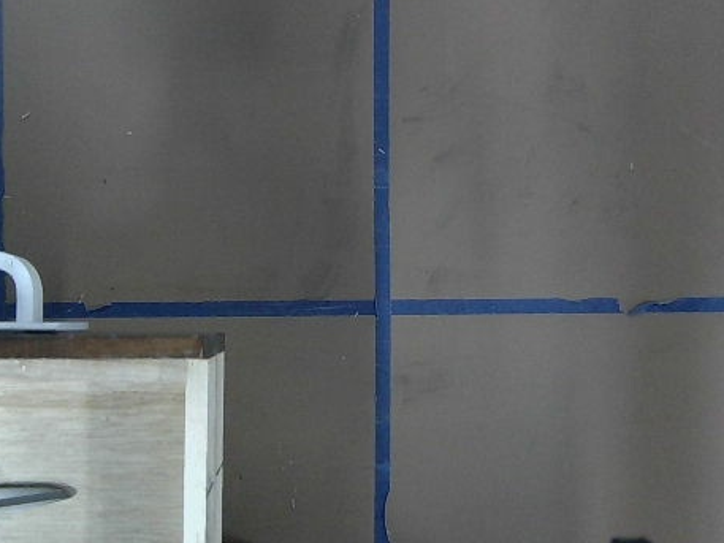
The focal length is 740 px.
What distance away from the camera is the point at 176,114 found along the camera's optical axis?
463 mm

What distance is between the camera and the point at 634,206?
1.598ft

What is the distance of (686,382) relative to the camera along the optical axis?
0.492 metres

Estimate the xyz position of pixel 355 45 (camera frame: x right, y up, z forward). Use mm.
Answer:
(-4, 144, 471)

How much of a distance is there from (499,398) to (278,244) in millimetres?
175

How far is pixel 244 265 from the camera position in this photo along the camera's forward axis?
467mm

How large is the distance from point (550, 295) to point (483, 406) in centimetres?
8.4

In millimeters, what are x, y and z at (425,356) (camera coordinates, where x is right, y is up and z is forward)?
(41, -55, 477)

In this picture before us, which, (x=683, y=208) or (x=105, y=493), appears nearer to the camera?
(x=105, y=493)

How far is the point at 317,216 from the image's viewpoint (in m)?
0.471

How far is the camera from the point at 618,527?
19.26 inches

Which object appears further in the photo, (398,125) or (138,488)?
(398,125)

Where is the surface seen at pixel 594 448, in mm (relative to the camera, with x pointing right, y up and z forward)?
(152, -116, 487)

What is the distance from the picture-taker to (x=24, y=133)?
0.455 m

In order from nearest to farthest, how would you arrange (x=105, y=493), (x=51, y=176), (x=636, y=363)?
(x=105, y=493), (x=51, y=176), (x=636, y=363)

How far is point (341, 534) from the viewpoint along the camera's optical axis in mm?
474

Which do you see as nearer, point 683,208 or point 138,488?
point 138,488

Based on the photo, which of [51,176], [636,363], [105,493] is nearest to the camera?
[105,493]

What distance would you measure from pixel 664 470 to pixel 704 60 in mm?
268

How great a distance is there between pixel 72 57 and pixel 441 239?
0.853 ft

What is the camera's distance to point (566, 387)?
0.485 m

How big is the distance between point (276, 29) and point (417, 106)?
10.2 cm

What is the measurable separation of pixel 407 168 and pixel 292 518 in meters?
0.238
